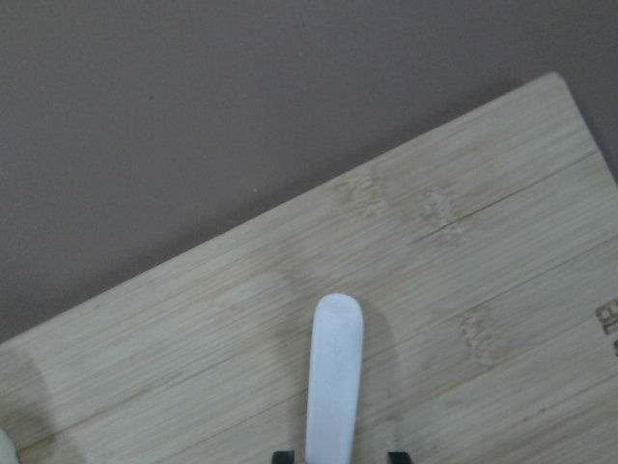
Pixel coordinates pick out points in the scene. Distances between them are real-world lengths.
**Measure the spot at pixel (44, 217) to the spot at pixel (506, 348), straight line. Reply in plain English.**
As the crow flies, the spot at pixel (44, 217) to the spot at pixel (506, 348) is 18.4 centimetres.

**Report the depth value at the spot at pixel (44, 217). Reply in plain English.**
The spot at pixel (44, 217) appears at a camera distance of 17.9 centimetres.

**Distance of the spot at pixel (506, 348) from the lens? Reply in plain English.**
The spot at pixel (506, 348) is at a depth of 16.3 centimetres.

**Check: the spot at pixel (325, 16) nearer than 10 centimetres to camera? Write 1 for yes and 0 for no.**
0

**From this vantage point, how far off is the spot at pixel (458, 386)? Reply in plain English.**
Relative to the camera, the spot at pixel (458, 386) sits at a depth of 16.2 centimetres.

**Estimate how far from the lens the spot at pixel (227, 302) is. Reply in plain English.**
The spot at pixel (227, 302) appears at a camera distance of 16.3 centimetres.

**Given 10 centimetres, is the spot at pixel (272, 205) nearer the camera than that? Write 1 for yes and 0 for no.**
0

